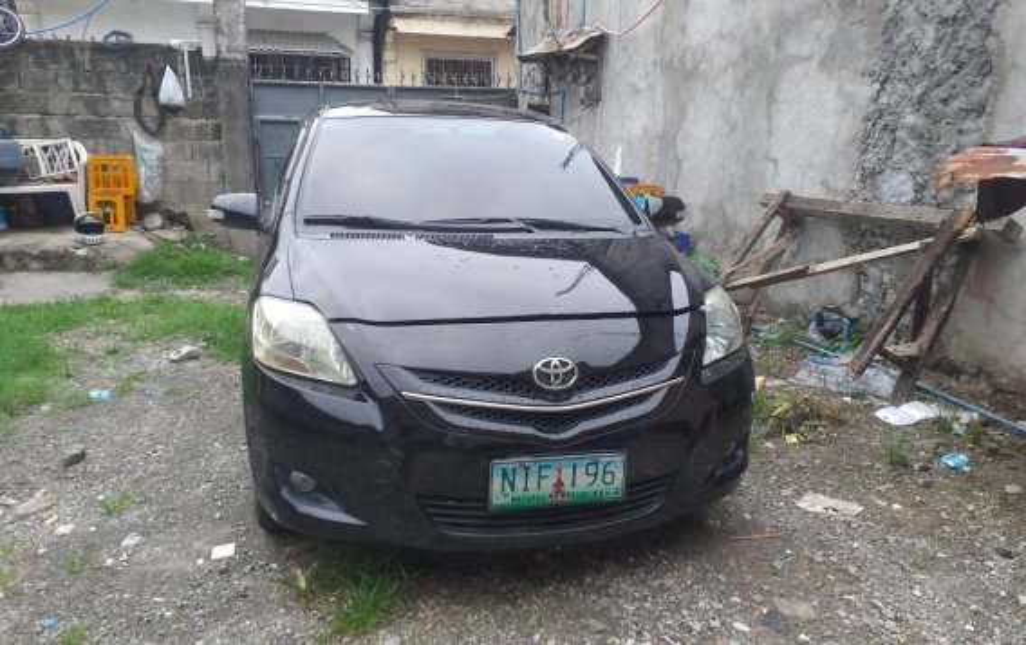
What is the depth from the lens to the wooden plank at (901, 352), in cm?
394.5
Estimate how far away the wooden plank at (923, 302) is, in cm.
415.2
